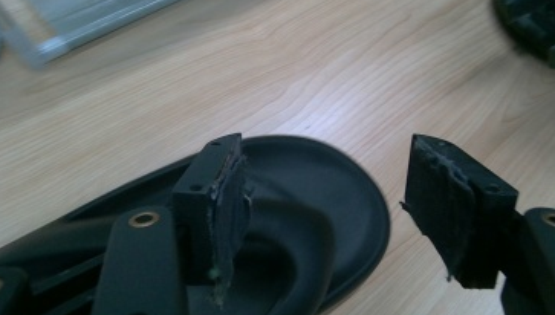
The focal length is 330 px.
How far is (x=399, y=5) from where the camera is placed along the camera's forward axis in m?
0.315

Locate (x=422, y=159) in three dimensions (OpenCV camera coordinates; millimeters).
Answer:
(41, 1, 92)

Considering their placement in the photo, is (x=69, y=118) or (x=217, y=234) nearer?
(x=217, y=234)

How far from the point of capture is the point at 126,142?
216mm

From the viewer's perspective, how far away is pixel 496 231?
7.0cm

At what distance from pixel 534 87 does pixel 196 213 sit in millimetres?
350

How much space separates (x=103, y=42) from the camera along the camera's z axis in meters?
0.245

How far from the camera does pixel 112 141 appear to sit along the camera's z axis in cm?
21.5

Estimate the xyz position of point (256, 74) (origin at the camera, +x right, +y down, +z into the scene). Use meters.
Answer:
(-0.016, -0.064, 0.254)

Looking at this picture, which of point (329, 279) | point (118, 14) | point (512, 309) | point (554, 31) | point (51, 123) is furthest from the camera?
point (554, 31)

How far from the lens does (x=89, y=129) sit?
21.6 centimetres

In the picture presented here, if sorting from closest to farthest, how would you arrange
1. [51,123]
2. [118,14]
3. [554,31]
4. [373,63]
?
[51,123]
[118,14]
[373,63]
[554,31]

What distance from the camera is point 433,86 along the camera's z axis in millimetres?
277

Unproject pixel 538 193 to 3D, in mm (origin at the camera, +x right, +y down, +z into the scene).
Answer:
(204, 28, 248)

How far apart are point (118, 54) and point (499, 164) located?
302mm

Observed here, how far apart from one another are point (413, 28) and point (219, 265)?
305mm

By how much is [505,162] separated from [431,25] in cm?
14.7

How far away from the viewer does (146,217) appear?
7.4 cm

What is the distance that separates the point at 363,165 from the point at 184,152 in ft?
0.404

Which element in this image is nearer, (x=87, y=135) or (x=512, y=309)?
(x=512, y=309)

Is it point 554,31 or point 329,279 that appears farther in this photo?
point 554,31

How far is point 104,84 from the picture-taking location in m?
0.231

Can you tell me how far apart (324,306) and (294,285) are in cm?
2.5
